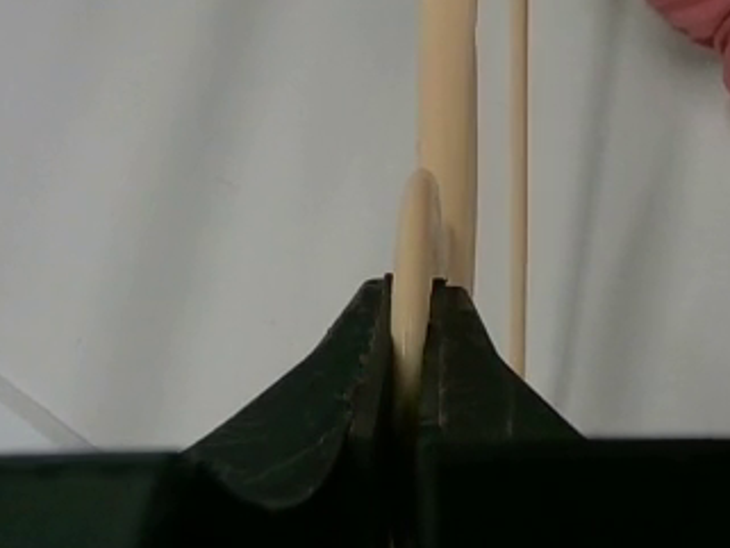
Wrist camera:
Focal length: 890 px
Q1. What distance is the spot at pixel (55, 385) from the camera at in inches? Roughly is fine.
A1. approx. 21 in

Q2. i need the depth for the spot at pixel (371, 57)
In inches, please. Roughly is fine.
A2. approx. 16 in

Q3. Now determine: the spot at pixel (376, 126) or the spot at pixel (196, 414), which is farther from the camera?
A3. the spot at pixel (196, 414)

Q4. What is the Euclidean distance between the spot at pixel (537, 153) and the spot at pixel (264, 180) in inches? Roughly is fine.
A4. approx. 6 in

